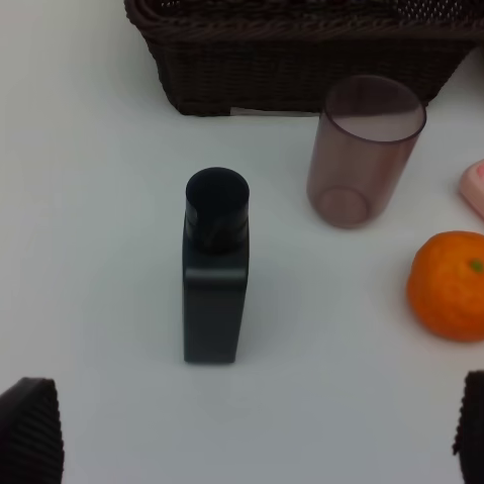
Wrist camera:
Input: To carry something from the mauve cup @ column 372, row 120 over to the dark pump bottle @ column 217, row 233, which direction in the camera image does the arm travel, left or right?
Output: left
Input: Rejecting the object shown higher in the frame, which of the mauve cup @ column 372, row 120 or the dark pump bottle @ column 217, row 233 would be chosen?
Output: the dark pump bottle
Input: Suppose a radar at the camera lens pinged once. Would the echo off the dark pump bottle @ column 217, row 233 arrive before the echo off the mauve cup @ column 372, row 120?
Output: yes
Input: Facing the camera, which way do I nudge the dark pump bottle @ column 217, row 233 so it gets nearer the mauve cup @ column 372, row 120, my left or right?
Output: left
